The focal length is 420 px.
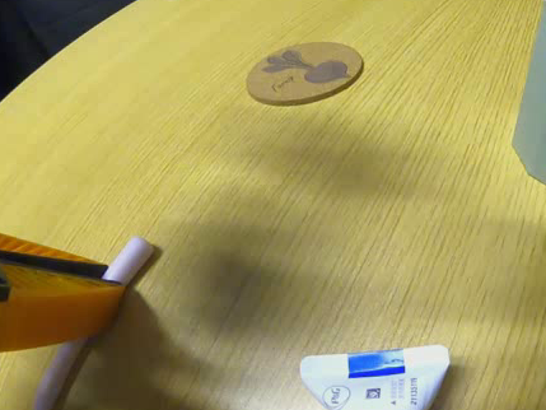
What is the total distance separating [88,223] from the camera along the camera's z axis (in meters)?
0.25

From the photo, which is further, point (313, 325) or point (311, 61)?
point (311, 61)

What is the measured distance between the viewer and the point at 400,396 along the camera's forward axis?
4.38 inches

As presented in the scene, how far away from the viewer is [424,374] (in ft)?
0.38

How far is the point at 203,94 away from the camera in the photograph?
306mm

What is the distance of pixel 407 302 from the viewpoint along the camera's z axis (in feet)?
0.52

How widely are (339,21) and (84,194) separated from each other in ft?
0.87

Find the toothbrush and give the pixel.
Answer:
(46, 408)

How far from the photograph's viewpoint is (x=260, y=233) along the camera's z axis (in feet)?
0.67

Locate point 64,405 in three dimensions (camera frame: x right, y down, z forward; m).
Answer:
(-0.124, 0.112, 0.177)

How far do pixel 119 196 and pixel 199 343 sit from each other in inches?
5.17

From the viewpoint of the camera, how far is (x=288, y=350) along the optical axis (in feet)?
0.53

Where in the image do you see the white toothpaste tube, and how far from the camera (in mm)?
(379, 385), 117 mm

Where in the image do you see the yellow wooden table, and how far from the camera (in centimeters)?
(357, 217), 19.3 centimeters

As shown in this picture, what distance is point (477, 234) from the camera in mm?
168

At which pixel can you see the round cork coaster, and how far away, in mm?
[304, 74], 281 mm

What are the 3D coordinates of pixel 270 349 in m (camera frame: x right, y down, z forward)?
(-0.003, 0.068, 0.164)

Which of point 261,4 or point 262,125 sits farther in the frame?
point 261,4

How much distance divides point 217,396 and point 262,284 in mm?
61

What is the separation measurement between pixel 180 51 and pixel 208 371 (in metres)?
0.34
